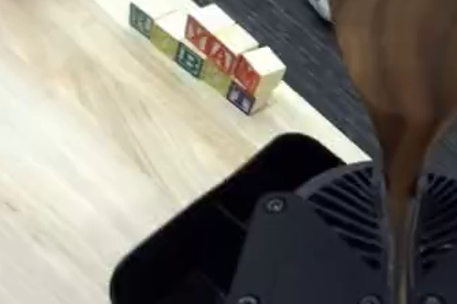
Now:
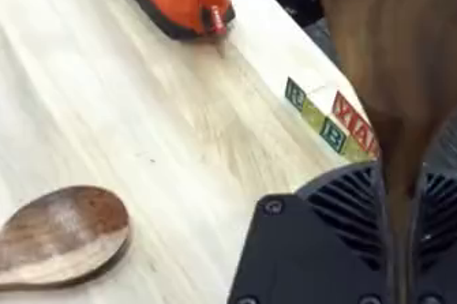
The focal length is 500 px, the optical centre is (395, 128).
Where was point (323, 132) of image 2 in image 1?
[178, 58]
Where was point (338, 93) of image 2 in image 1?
[190, 17]
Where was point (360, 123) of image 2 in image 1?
[218, 47]
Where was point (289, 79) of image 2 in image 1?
[132, 5]
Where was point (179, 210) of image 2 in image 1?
[30, 148]
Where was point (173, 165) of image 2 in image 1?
[13, 103]
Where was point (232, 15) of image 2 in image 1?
out of view
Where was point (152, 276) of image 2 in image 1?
[13, 215]
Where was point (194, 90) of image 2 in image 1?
[20, 22]
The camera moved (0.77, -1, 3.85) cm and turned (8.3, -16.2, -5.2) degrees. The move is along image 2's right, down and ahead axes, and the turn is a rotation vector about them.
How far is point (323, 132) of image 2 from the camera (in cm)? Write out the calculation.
Match in image 1: (178, 58)
Lens distortion: small
Corrected for the turn = (178, 58) rotated by (-8.3, 16.2, 5.2) degrees = (336, 122)
Disparity in x = 336 − 323 = 13 px
Pixels from centre = 336 − 395 = -59 px
Depth = (focal length × move right − pixels from centre × move ahead) / disparity = (500 × 0.77 − (-59) × 3.85) / 13 = (385 − (-227.15)) / 13 = 612.15 / 13 = 47.1 cm
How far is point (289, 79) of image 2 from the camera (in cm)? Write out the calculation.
Match in image 1: (132, 5)
Lens distortion: small
Corrected for the turn = (132, 5) rotated by (-8.3, 16.2, 5.2) degrees = (304, 73)
Disparity in x = 304 − 289 = 15 px
Pixels from centre = 304 − 395 = -91 px
Depth = (focal length × move right − pixels from centre × move ahead) / disparity = (500 × 0.77 − (-91) × 3.85) / 15 = (385 − (-350.35)) / 15 = 735.35 / 15 = 49.0 cm
